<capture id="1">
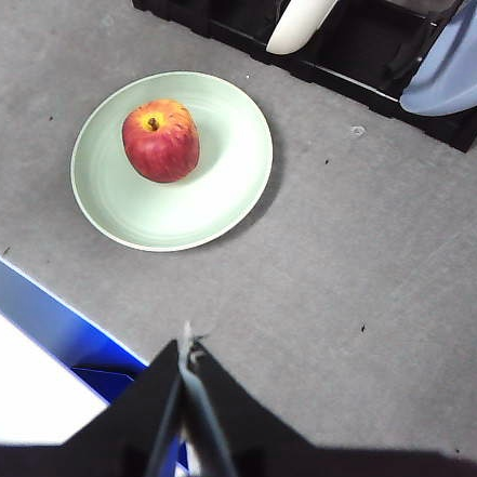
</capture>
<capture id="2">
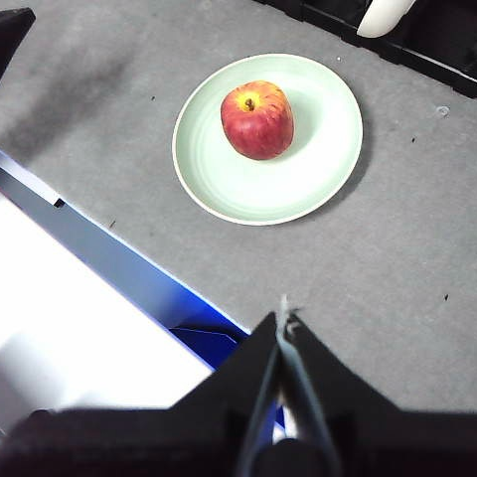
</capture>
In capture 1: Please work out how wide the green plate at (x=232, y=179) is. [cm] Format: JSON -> {"estimate_cm": 19.7}
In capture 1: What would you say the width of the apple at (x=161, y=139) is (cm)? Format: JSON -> {"estimate_cm": 6.8}
